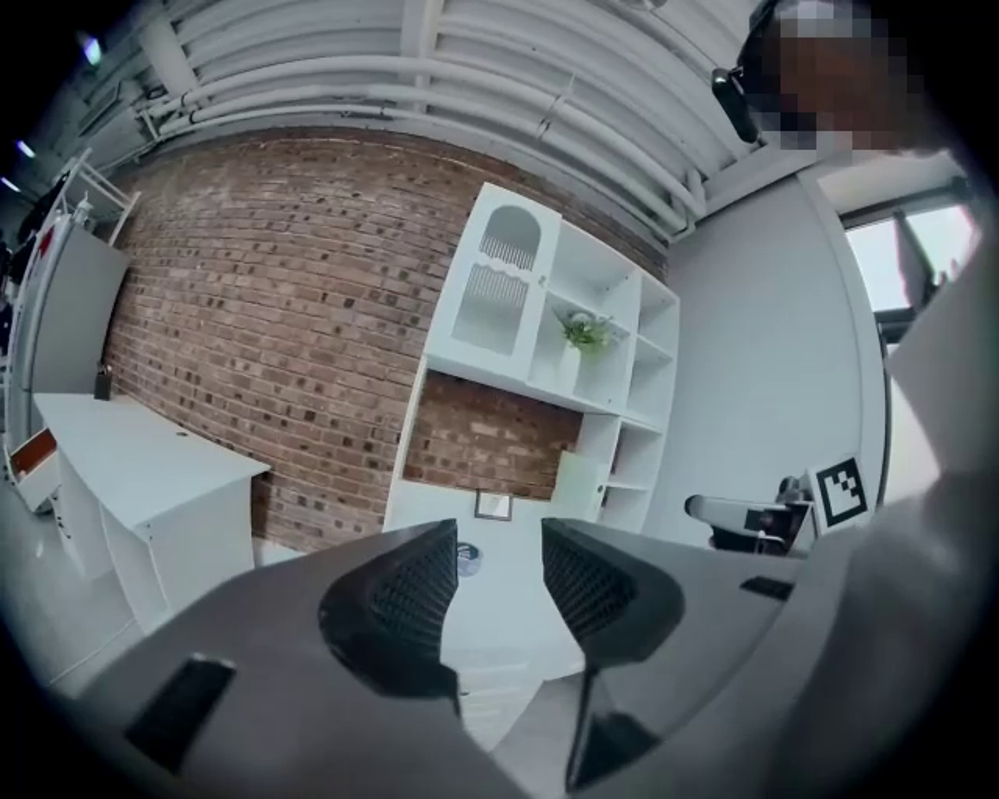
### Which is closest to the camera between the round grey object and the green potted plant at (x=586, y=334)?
The round grey object.

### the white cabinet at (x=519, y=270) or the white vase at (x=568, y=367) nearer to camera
The white cabinet.

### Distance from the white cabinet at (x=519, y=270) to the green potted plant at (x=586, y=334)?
Around 31.1 cm.

